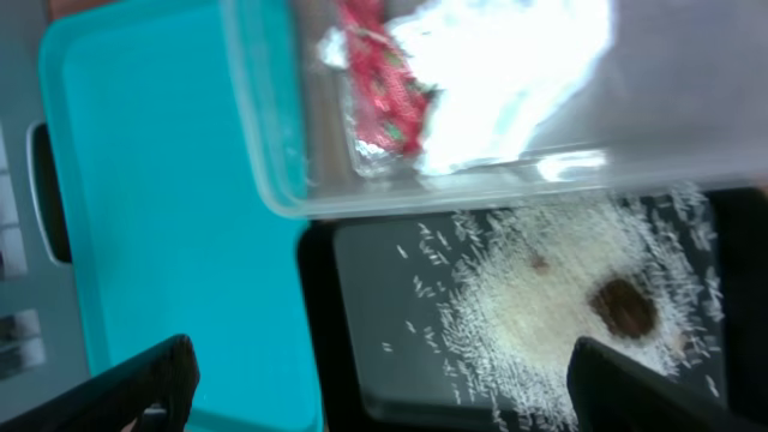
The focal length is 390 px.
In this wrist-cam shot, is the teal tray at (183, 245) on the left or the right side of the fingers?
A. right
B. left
B
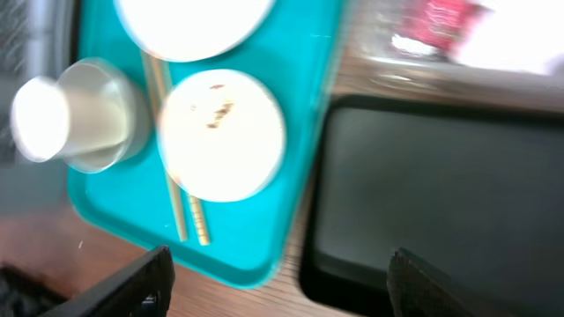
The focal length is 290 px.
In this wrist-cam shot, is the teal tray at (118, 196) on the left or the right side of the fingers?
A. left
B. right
A
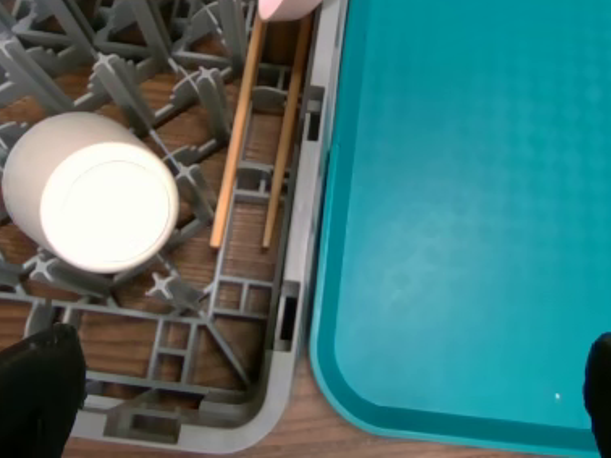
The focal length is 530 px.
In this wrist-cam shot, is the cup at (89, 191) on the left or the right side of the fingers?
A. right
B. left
B
